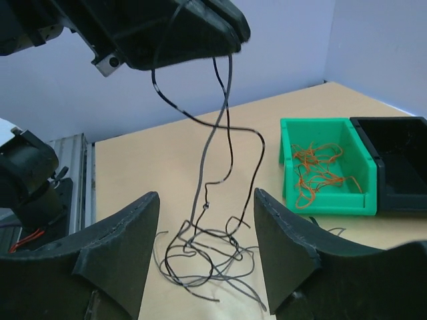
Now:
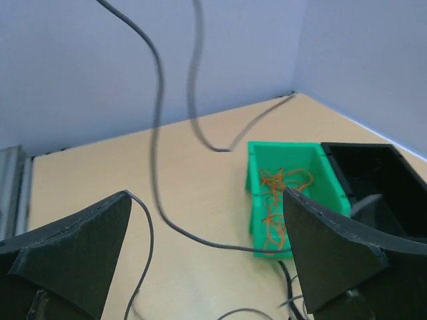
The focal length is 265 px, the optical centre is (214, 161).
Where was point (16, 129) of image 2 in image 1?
[80, 119]
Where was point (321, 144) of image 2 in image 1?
[350, 118]
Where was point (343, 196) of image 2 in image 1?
[370, 158]
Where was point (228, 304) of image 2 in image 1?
hidden
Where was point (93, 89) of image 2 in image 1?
[142, 83]
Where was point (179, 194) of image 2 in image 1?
[219, 168]
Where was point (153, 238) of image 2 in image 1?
[197, 202]
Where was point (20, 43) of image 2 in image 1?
[86, 46]
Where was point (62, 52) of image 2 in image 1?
hidden
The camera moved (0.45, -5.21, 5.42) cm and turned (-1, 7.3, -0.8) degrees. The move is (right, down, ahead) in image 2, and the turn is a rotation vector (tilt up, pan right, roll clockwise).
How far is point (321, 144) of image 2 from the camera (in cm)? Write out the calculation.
Match in image 1: (350, 118)
Lens distortion: small
Corrected for the turn = (350, 118) rotated by (1, -7.3, 0.8) degrees = (311, 117)
Disparity in y = 117 - 144 = -27 px
Pixels from centre = 117 - 161 = -44 px
Depth = (focal length × move down - pixels from centre × move ahead) / disparity = (265 × (-5.21) - (-44) × 5.42) / (-27) = (-1380.65 - (-238.48)) / (-27) = -1142.17 / (-27) = 42.3 cm
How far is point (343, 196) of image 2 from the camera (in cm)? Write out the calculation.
Match in image 1: (370, 158)
Lens distortion: small
Corrected for the turn = (370, 158) rotated by (1, -7.3, 0.8) degrees = (328, 156)
Disparity in y = 156 - 196 = -40 px
Pixels from centre = 156 - 161 = -5 px
Depth = (focal length × move down - pixels from centre × move ahead) / disparity = (265 × (-5.21) - (-5) × 5.42) / (-40) = (-1380.65 - (-27.1)) / (-40) = -1353.55 / (-40) = 33.8 cm
